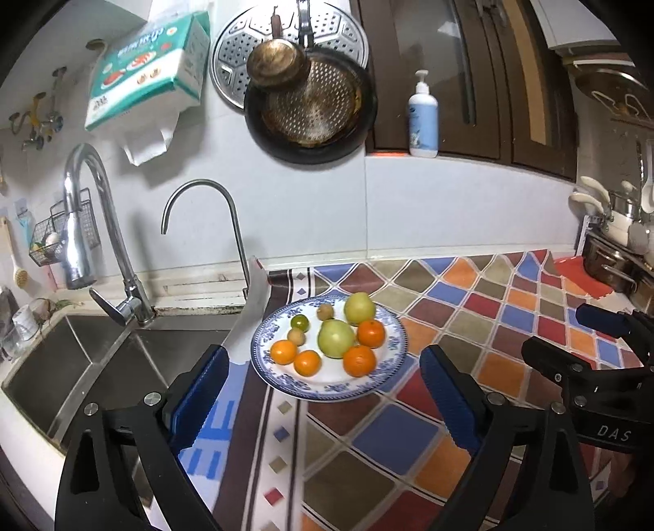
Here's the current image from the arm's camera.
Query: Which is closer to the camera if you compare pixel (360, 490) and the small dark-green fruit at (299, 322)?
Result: Pixel (360, 490), by the look of it.
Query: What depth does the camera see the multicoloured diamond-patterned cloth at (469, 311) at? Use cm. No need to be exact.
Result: It's 39 cm away.
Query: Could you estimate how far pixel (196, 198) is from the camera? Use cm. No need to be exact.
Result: 44 cm.
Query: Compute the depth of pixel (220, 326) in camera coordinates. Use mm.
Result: It's about 436 mm away.
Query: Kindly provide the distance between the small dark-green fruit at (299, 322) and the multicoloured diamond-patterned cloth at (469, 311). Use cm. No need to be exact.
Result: roughly 29 cm
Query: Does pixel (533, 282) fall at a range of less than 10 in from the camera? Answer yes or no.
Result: no
